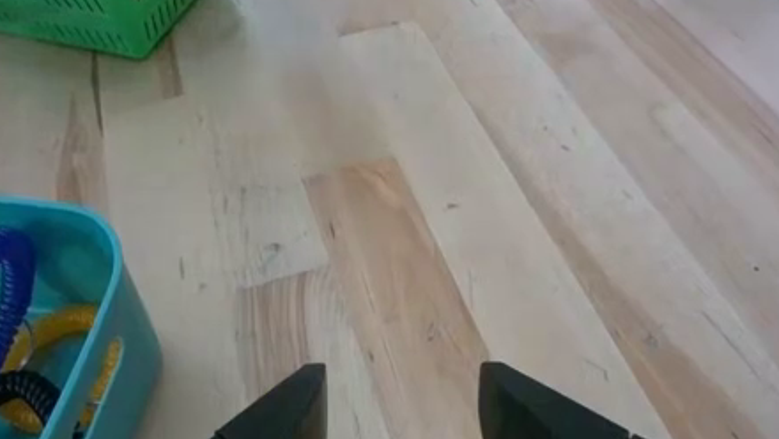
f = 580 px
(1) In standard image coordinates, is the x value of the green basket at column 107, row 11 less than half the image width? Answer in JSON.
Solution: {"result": "yes"}
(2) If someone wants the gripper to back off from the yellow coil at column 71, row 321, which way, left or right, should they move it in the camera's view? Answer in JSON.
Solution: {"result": "right"}
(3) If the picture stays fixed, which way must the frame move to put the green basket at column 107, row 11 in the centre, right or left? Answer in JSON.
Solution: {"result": "left"}
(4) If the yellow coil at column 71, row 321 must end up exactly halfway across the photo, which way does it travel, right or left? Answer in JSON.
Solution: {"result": "right"}
